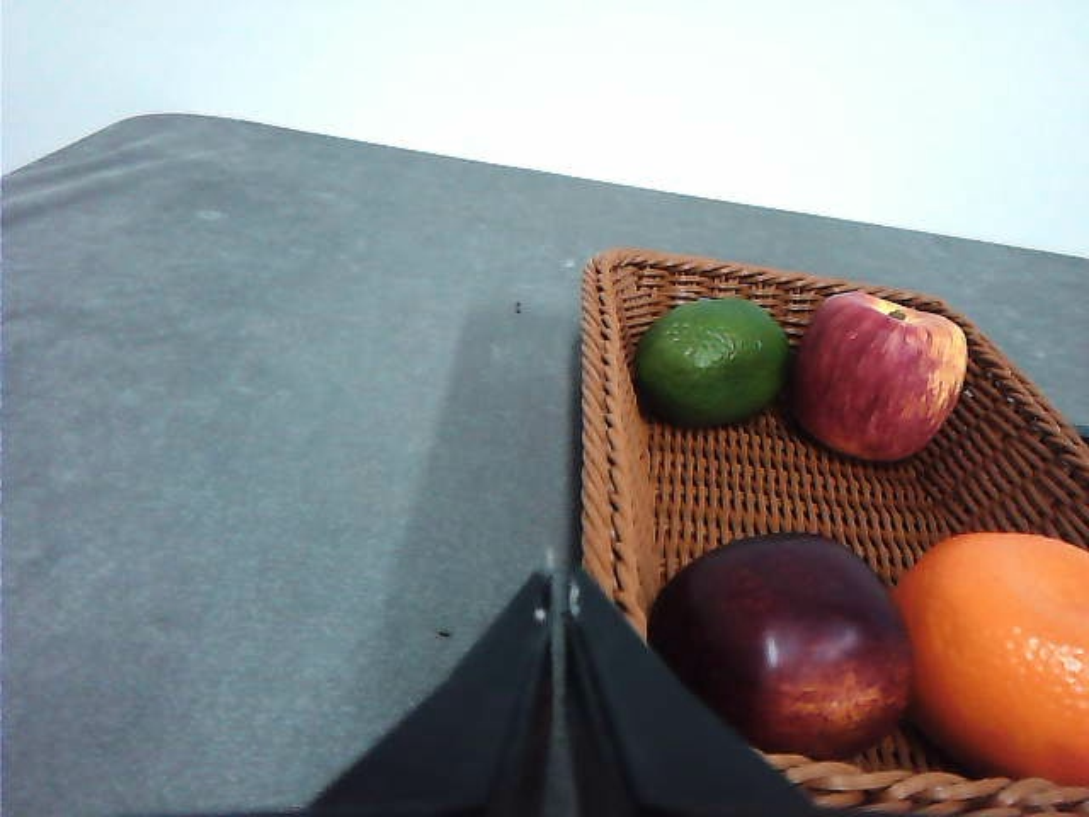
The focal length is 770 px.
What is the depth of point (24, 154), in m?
0.730
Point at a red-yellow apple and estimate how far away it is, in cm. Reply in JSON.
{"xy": [877, 373], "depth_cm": 32.7}
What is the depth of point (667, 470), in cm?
33.5
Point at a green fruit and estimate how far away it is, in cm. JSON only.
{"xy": [712, 361], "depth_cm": 33.3}
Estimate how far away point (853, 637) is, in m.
0.193
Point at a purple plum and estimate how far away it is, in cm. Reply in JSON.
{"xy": [783, 644], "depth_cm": 19.0}
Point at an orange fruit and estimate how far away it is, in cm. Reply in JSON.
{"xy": [1006, 656], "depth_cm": 20.2}
